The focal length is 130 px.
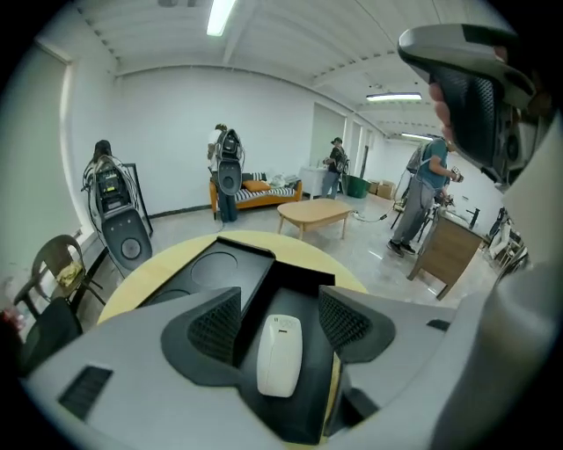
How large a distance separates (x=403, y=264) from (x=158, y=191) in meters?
4.218

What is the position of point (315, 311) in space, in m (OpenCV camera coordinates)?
(0.063, 0.165, 0.219)

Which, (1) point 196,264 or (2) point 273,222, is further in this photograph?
(2) point 273,222

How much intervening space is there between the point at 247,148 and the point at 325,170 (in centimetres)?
196.2

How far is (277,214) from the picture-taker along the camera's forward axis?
251.3cm

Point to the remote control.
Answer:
(280, 354)

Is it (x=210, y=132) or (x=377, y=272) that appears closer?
(x=377, y=272)

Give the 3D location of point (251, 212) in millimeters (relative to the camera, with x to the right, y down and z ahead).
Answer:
(-582, -222, 2495)

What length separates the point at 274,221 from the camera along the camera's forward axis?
2242mm

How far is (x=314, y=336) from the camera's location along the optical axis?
179mm

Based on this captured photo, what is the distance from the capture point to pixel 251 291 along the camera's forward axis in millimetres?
182

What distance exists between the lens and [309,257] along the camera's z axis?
34.8cm

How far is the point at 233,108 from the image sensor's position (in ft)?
6.806

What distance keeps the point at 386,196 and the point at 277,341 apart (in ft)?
22.720

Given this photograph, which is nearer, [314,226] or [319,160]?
[314,226]

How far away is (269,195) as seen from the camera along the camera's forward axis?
2500 mm

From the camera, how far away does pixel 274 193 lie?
2553 mm

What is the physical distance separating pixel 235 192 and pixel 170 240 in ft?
3.977
